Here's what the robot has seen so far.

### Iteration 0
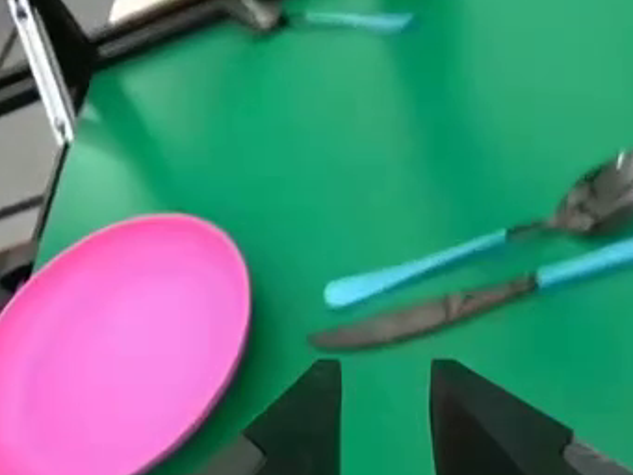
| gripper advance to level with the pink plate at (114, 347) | 251 millimeters. |
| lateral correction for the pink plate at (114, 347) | 151 millimeters to the left. |

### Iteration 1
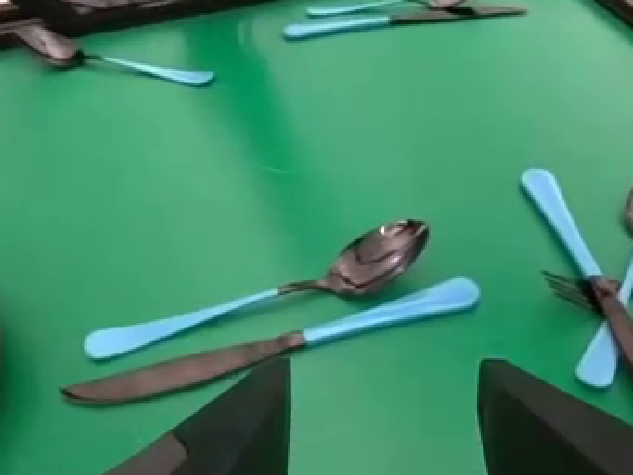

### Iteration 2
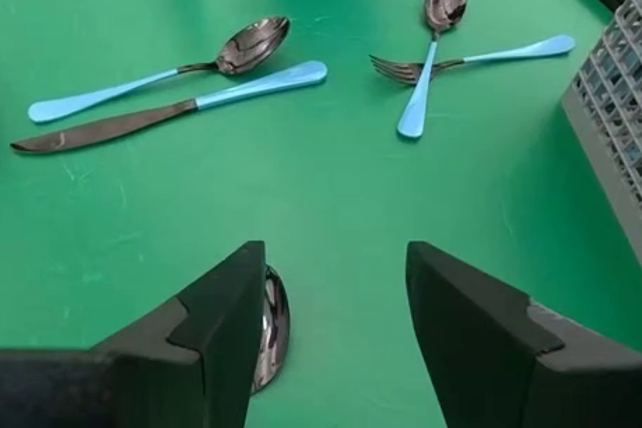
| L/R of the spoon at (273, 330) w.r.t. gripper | Left. |

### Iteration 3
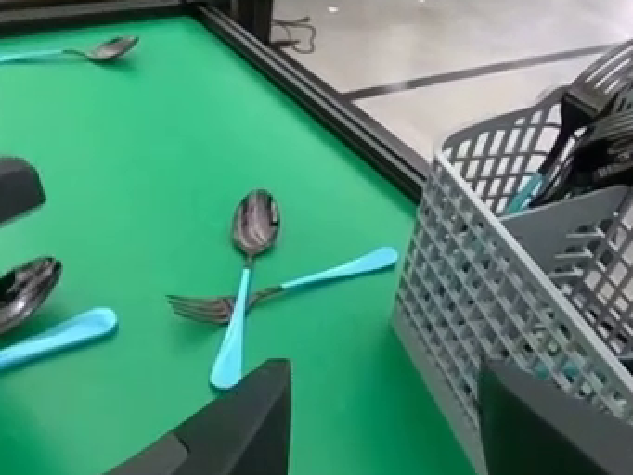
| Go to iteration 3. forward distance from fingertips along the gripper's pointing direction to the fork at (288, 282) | 288 millimeters. |

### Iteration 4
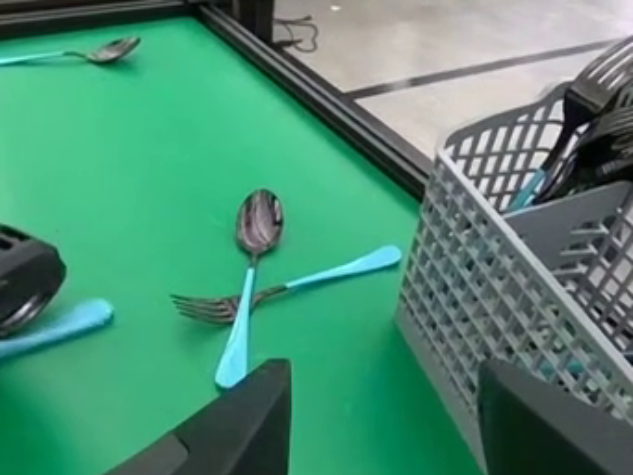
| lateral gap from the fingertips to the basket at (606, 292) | 142 millimeters to the right. |
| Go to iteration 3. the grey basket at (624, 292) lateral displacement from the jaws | 147 millimeters to the right. |
